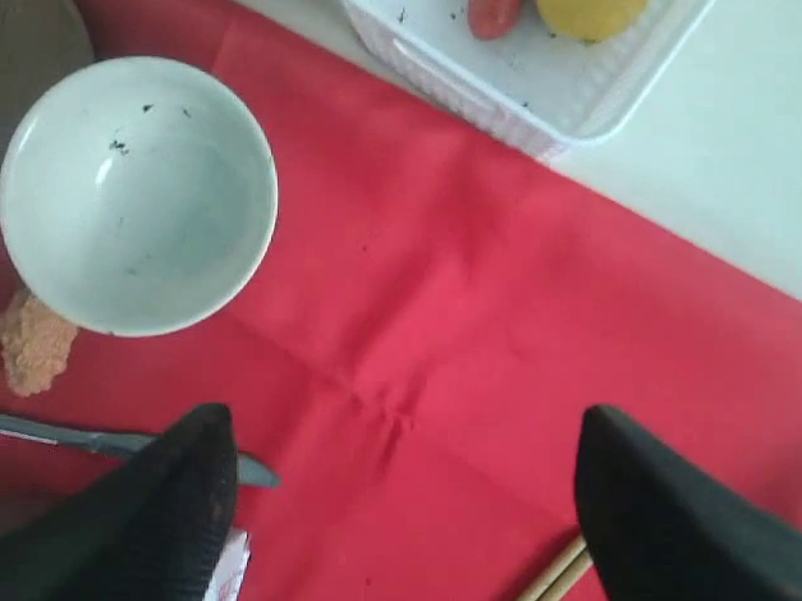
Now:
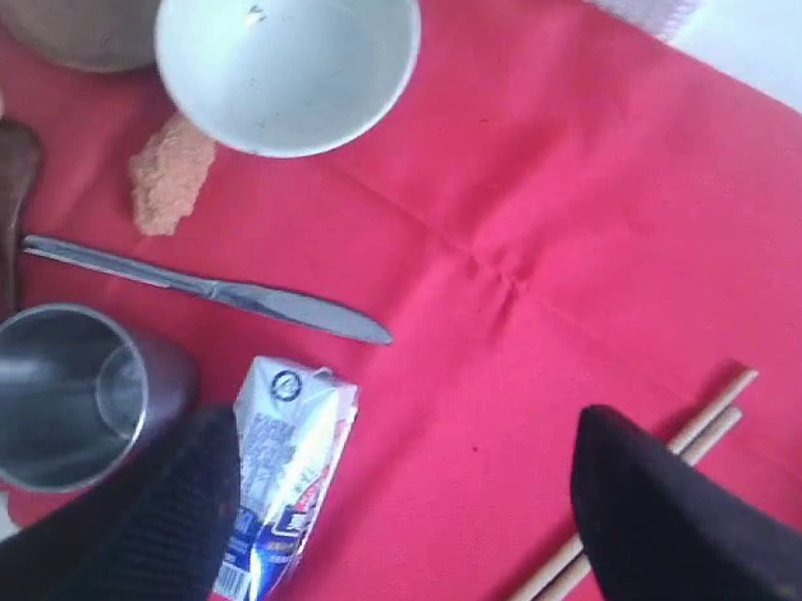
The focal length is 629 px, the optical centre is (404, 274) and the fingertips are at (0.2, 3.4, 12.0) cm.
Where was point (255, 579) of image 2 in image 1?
out of view
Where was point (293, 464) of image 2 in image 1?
out of view
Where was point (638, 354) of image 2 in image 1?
[522, 481]
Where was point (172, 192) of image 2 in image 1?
[41, 354]
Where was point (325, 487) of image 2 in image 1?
out of view
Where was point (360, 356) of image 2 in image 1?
[248, 501]
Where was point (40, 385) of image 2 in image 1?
out of view
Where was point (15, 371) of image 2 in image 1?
out of view
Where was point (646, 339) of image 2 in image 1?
[529, 466]
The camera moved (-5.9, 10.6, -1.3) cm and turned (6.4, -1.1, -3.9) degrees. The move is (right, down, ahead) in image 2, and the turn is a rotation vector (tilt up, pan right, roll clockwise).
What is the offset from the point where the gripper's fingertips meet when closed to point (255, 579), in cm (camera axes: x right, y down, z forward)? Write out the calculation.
Same point in image 1: out of view, so can't triangulate
Depth ≈ 27.4 cm
Right of the camera = (x - centre x) · depth / focal length = (255 - 404) · 27.4 / 629 = -6.5 cm
Down from the camera = (y - centre y) · depth / focal length = (579 - 274) · 27.4 / 629 = 13.3 cm
From the fingertips = (right, down, depth) - fingertips = (-6.5, 13.3, 27.4) - (0.2, 3.4, 12.0) = (-6.7, 9.9, 15.4) cm
Would closing now pinch that exact spot? no
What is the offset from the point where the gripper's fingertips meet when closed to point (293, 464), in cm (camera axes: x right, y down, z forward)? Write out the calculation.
Same point in image 1: out of view, so can't triangulate
Depth ≈ 27.8 cm
Right of the camera = (x - centre x) · depth / focal length = (293 - 404) · 27.8 / 629 = -4.9 cm
Down from the camera = (y - centre y) · depth / focal length = (464 - 274) · 27.8 / 629 = 8.4 cm
From the fingertips = (right, down, depth) - fingertips = (-4.9, 8.4, 27.8) - (0.2, 3.4, 12.0) = (-5.1, 5.0, 15.8) cm
Would closing now pinch that exact spot? no
